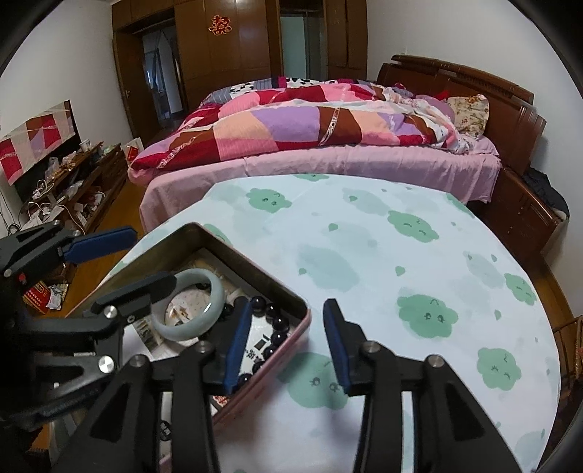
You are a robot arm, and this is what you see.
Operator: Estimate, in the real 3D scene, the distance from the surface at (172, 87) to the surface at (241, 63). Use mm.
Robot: Looks like 2099 mm.
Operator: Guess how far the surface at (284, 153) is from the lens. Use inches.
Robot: Depth: 28.9 in.
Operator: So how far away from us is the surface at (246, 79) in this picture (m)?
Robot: The depth is 2.319 m.
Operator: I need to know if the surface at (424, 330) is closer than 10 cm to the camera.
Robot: No
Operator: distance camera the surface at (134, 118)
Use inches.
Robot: Its depth is about 88.5 in.
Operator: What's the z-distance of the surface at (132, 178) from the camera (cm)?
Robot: That's 70.4 cm.
